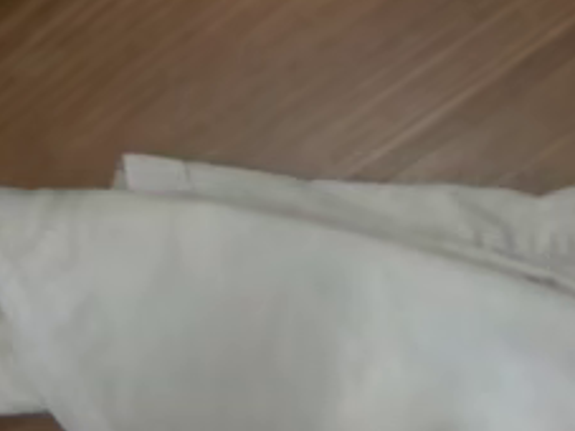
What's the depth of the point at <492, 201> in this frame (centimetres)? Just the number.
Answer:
36.7
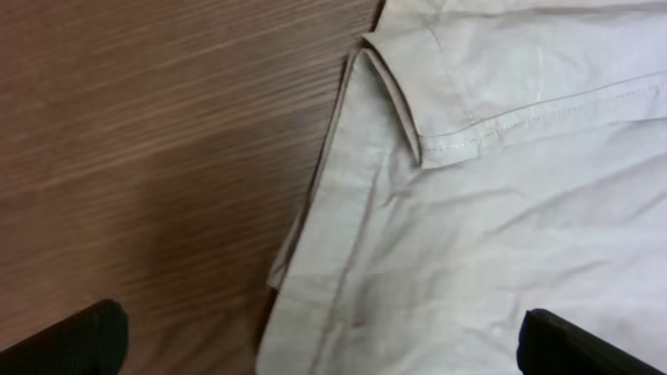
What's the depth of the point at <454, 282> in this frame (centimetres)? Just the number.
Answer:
22.5
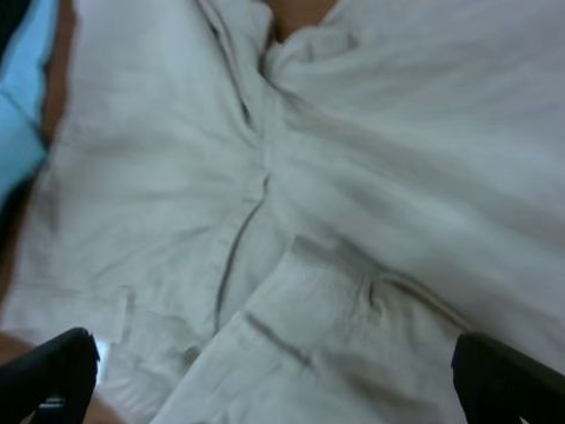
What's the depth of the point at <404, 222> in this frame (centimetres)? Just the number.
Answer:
27.4
